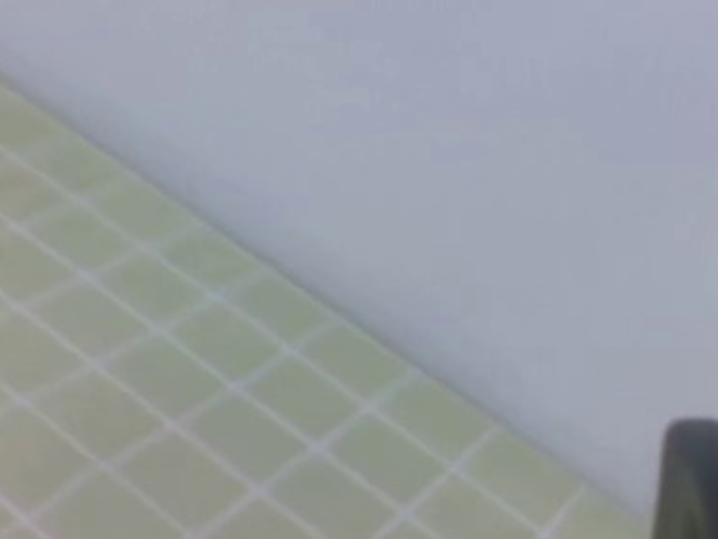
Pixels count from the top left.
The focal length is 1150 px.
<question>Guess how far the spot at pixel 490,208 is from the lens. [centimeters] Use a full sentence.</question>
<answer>The depth of the spot at pixel 490,208 is 50.2 cm.</answer>
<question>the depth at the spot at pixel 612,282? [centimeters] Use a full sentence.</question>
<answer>From where the picture was taken, the spot at pixel 612,282 is about 48.2 cm away.</answer>
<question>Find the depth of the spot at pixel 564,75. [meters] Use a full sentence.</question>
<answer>The spot at pixel 564,75 sits 0.456 m from the camera.</answer>
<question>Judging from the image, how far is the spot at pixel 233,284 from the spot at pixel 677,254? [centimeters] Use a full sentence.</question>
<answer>The distance separating the spot at pixel 233,284 and the spot at pixel 677,254 is roughly 21.1 cm.</answer>
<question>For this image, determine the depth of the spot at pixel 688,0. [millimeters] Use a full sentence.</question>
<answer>The spot at pixel 688,0 lies at roughly 417 mm from the camera.</answer>
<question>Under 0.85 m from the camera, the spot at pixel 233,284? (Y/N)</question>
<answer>Y</answer>
